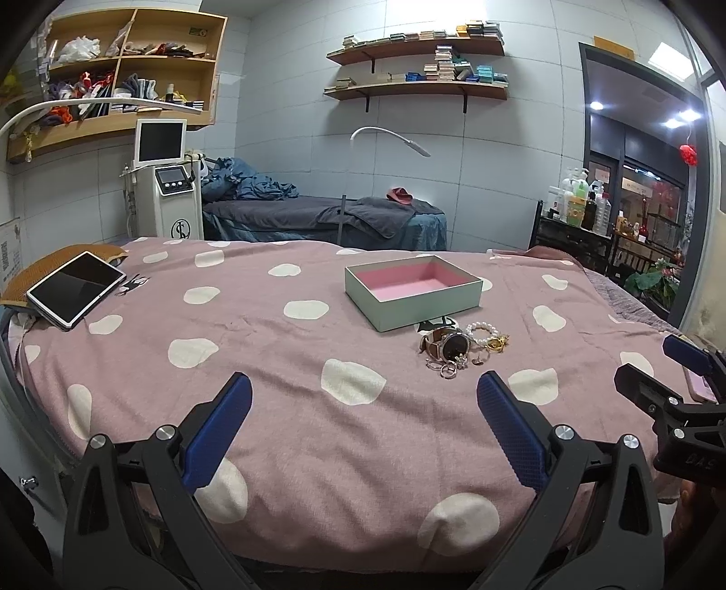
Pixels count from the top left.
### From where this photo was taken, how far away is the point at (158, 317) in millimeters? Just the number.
354

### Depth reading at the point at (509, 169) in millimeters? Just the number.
1314

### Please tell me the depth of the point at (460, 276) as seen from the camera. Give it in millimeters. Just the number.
496

